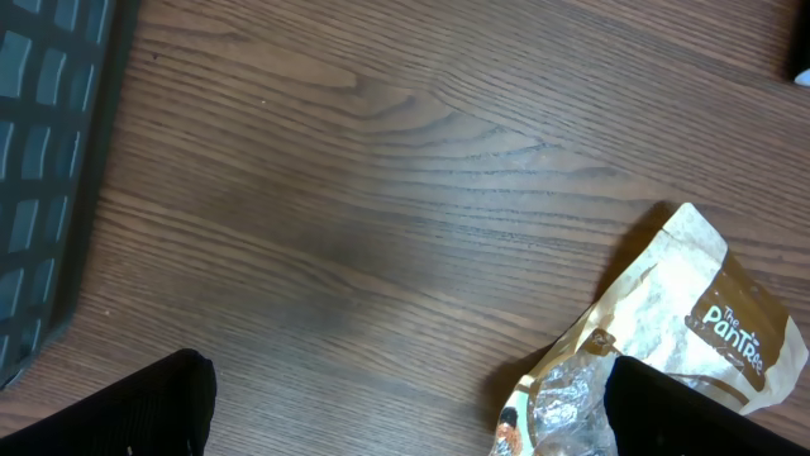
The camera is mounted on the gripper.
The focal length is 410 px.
Using the gripper's own axes, the move from the fingertips to the basket @ 46,165 is 17.7 cm left, 1.2 cm up and 12.3 cm forward.
To line the gripper up with the bag @ 670,331, it needs to move 17.1 cm right.
Along the gripper's pointing direction, the bag @ 670,331 lies ahead of the fingertips by 13.7 cm.
